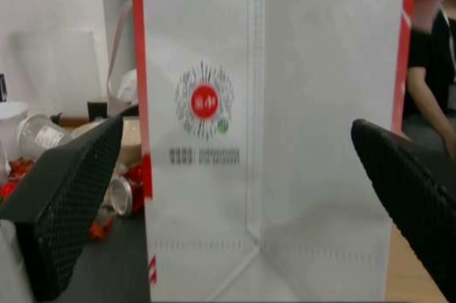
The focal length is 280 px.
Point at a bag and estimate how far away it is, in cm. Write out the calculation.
Pixel: (273, 30)
Edges: (140, 111), (401, 109)
Apparent size = √((401 − 140)² + (111 − 109)²) = 261 px
Actual size ≈ 18.1 cm
Distance from the camera = focal length × actual size / apparent size = 280 × 18.1 / 261 = 19.4 cm
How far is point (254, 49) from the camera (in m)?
0.202
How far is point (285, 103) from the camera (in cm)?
20.2
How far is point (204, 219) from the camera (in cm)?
22.4
